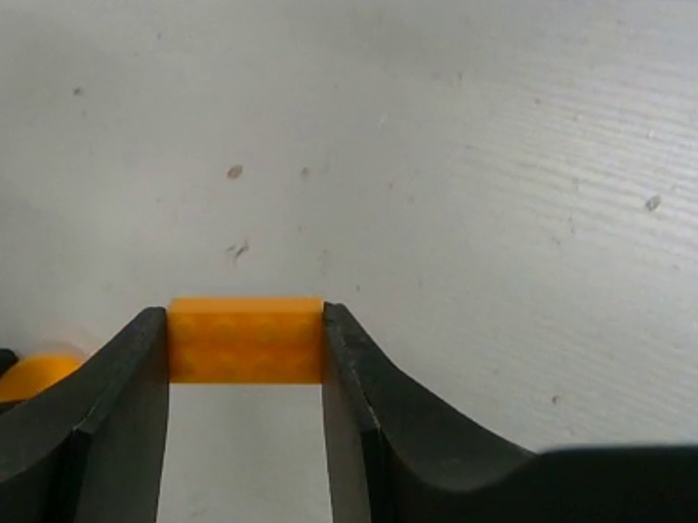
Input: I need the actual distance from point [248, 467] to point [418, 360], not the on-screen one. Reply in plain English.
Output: Around 3 inches.
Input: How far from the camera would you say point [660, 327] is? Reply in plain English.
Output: It's roughly 9 inches from the lens.
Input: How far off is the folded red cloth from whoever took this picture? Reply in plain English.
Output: I can't tell, because I don't see any folded red cloth.
